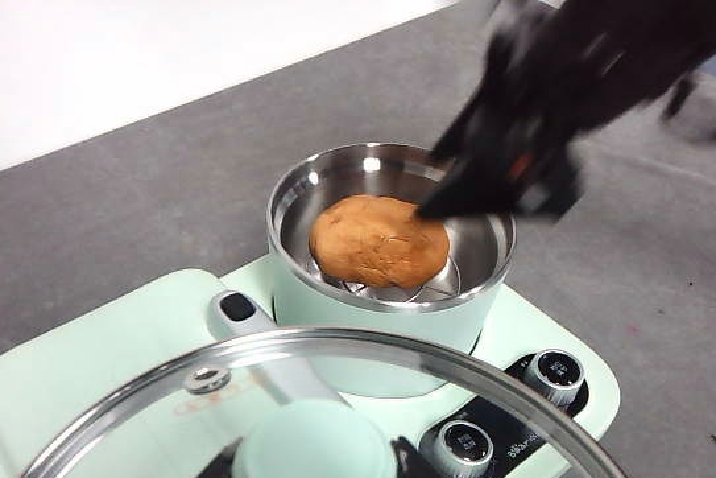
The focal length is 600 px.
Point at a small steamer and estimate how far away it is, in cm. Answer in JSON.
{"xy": [385, 346], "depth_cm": 18.8}
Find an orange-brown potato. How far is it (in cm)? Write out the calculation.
Location: (379, 243)
Edges: (312, 234), (448, 248)
Apparent span = sqrt((448 - 312)^2 + (248 - 234)^2) = 137 px
True span ≈ 8.8 cm
Depth = focal length * true span / apparent span = 600 * 8.8 / 137 = 38.5 cm
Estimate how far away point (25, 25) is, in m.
0.561
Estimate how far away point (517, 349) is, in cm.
42.0
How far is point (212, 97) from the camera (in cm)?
73.1
